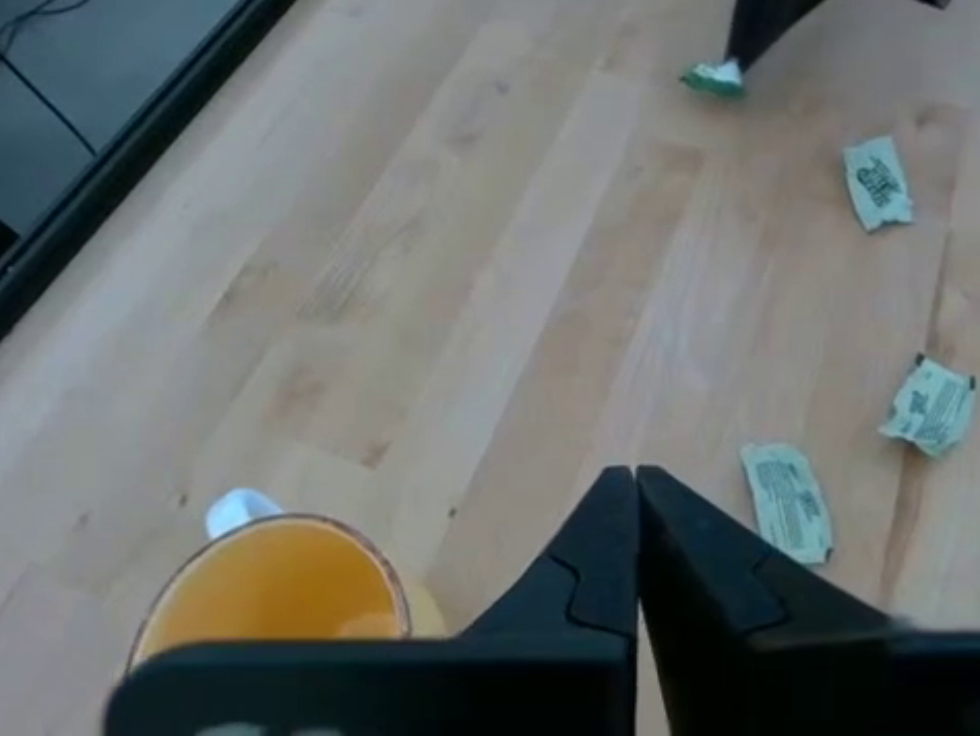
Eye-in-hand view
the orange-yellow cup near (292, 579) left/right of gripper: Left.
fingertip move to the pale green-and-white packet near (788, 499): 0.090 m right; 0.103 m down; 0.168 m forward.
forward TCP travel left to the orange-yellow cup near (292, 579): 0.089 m.
